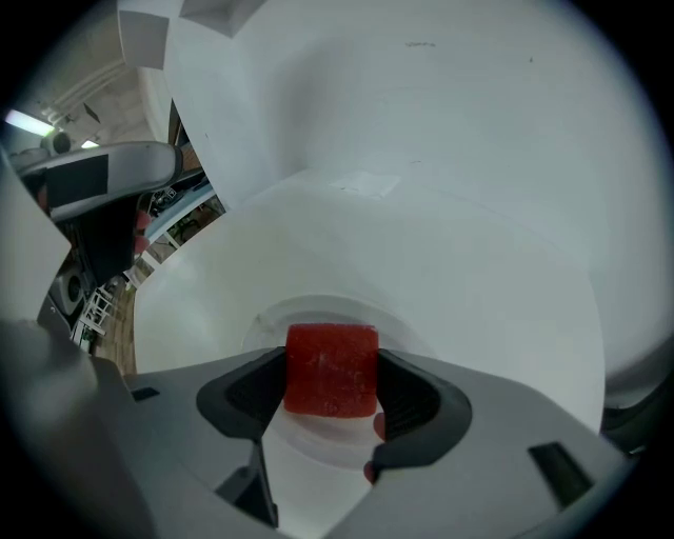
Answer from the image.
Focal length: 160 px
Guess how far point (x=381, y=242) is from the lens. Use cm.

Approx. 21.2 cm

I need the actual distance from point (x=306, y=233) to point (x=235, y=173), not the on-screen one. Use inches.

Approx. 20.8 in

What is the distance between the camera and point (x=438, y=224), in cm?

Approx. 21.8 cm

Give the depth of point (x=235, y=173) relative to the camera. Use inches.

Approx. 19.5 in

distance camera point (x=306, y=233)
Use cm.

Approx. 24.6 cm

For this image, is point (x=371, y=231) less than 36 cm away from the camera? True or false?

True

